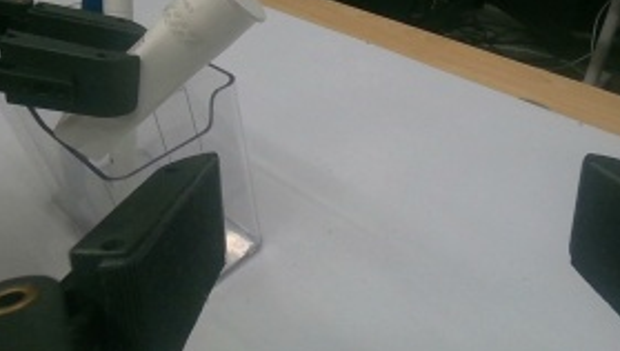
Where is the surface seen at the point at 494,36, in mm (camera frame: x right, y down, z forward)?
(797, -600, 2001)

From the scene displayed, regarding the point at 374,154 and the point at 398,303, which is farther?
the point at 374,154

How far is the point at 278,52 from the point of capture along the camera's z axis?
43.3cm

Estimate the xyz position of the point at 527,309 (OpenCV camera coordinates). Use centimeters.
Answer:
(10.3, 6.4, 22.4)

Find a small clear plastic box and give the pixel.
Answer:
[225,176]

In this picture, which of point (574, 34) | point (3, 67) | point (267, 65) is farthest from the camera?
point (574, 34)

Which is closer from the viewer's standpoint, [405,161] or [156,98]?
[156,98]

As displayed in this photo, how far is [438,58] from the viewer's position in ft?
1.493

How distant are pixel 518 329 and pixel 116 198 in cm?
18.0

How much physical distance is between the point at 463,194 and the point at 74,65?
217 millimetres

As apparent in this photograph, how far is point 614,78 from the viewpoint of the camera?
5.534 feet

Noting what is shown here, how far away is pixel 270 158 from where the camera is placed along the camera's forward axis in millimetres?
317

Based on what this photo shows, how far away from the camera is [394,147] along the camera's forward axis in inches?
12.67

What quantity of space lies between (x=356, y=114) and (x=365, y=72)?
65 mm

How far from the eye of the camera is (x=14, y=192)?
29.9 centimetres

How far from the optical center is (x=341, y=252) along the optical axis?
0.840ft

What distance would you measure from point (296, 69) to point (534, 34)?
178.6 centimetres

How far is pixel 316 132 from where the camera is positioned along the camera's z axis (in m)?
0.338
